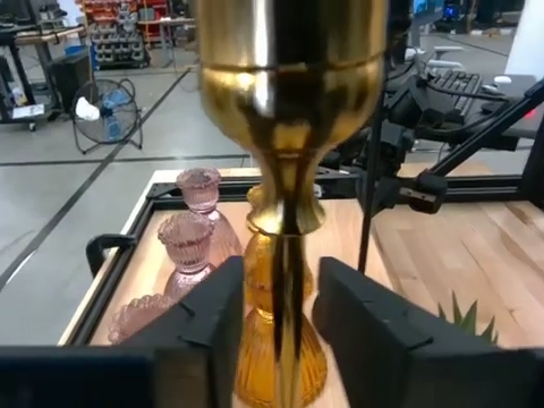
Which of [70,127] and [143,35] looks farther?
[143,35]

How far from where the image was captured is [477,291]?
51.2cm

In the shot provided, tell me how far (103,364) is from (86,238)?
2193mm

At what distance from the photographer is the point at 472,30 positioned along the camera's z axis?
4.905 metres

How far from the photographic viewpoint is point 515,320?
47.4 centimetres

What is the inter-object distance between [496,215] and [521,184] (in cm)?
9.0

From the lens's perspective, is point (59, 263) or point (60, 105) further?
point (60, 105)

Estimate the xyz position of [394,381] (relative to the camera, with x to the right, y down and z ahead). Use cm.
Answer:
(2.1, 3.0, 6.4)

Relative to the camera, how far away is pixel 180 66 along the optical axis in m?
4.922

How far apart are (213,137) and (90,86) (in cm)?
113.3

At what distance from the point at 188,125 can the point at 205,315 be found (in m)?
3.462

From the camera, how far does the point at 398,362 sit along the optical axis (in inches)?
2.45

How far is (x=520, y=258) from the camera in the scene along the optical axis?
0.563 metres

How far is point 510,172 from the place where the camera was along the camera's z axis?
28.68 inches

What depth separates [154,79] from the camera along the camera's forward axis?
4532 millimetres

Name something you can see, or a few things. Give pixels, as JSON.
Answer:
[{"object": "brass stem", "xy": [282, 147]}]

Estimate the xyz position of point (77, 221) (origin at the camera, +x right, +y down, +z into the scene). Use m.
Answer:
(-1.159, 0.104, 2.107)

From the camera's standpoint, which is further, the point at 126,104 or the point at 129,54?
the point at 129,54
